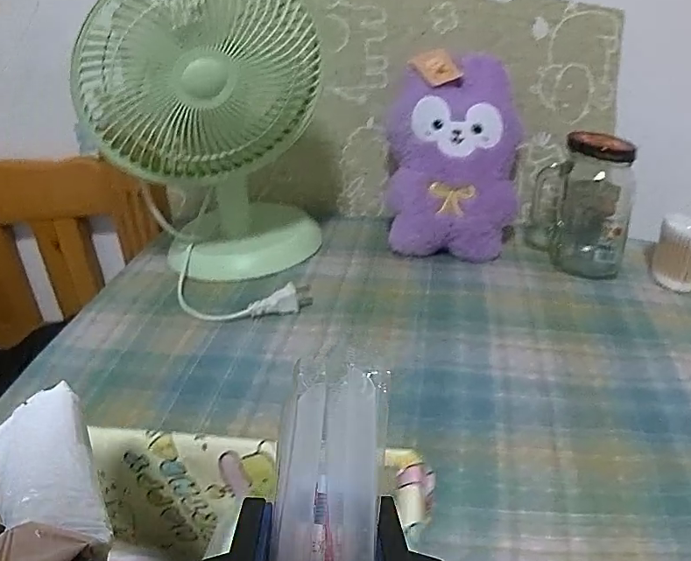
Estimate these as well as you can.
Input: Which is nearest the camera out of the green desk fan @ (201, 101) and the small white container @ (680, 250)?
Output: The green desk fan.
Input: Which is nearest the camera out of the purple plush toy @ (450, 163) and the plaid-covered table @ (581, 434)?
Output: The plaid-covered table.
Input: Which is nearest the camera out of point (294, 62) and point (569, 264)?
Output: Point (294, 62).
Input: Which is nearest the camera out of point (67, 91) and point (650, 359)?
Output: Point (650, 359).
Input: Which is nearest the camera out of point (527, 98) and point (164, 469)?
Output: Point (164, 469).
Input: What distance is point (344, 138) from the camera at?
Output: 0.628 m.
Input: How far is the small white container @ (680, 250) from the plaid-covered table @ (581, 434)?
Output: 0.281 m.
